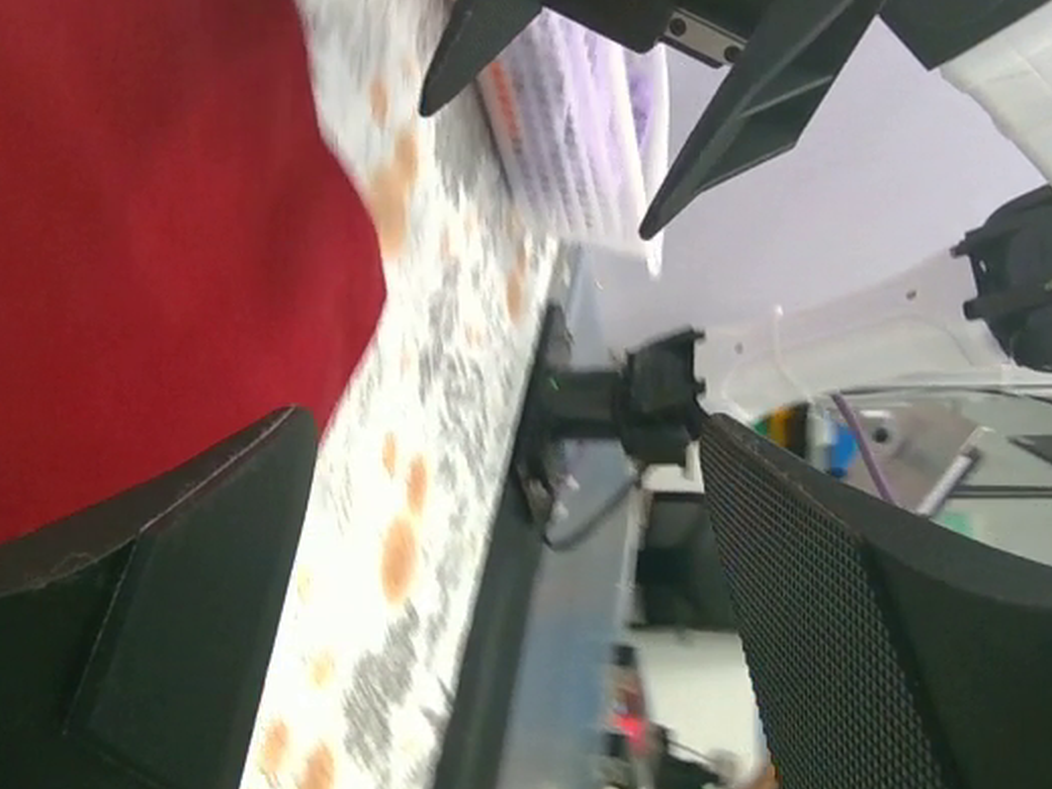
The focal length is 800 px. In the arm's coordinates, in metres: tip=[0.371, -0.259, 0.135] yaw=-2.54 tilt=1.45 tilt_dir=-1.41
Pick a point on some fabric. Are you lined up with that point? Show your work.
Fabric: at (130, 255)
Spot straight below the gripper: (26, 437)
Offset right in the image ≈ 0.023 m
Offset up in the image ≈ 0.051 m
Image right, in the arm's axes = (cos(yaw), sin(yaw)) = (cos(-2.54), sin(-2.54)) = (-0.824, -0.566)
Image up, in the arm's axes = (-sin(yaw), cos(yaw)) = (0.566, -0.824)
Move = offset right × image right + offset up × image up = 0.023 × (-0.824, -0.566) + 0.051 × (0.566, -0.824) = (0.010, -0.055) m
Goal = tip + move = (0.371, -0.259) + (0.010, -0.055) = (0.381, -0.314) m
Distance to move = √(0.010² + (-0.055)²) = 0.056 m
Lined up (within 0.02 m)? 0.056 ≥ 0.02, so no
